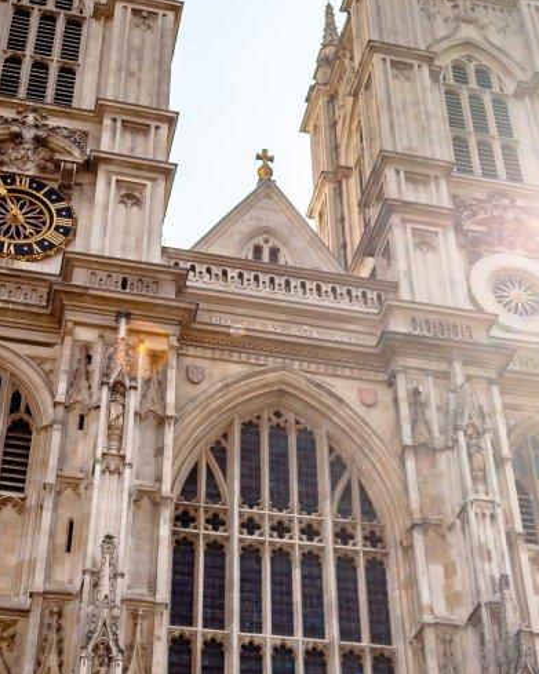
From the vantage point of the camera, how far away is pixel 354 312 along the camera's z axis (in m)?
27.9

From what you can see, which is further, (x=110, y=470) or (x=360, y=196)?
(x=360, y=196)

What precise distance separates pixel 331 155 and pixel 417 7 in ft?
16.8

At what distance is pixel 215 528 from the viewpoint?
24.0 meters

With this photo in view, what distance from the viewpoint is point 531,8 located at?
37999 millimetres

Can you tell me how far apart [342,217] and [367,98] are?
11.3 ft

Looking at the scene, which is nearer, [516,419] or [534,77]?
[516,419]

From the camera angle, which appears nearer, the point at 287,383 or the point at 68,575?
the point at 68,575

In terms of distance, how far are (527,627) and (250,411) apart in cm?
752

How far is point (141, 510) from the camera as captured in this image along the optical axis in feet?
74.9

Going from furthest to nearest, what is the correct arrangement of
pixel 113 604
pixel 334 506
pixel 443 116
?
pixel 443 116
pixel 334 506
pixel 113 604

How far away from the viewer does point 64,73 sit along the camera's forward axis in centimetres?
3171

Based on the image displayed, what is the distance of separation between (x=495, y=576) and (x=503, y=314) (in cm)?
898

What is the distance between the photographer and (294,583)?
23.5m

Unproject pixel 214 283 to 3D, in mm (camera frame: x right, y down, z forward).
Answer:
(-1192, -1156, 28038)

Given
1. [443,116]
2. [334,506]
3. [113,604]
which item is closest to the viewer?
[113,604]

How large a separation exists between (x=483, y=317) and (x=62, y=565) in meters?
11.4

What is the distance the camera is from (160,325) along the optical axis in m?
25.4

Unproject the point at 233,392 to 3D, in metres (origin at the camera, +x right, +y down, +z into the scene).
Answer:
(-0.72, 1.11, 25.76)

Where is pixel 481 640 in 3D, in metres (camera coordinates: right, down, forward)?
(3.66, 5.22, 21.89)

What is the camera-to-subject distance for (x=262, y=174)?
32.2m

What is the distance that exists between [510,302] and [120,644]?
14.6 meters

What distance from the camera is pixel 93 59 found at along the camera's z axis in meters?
31.8
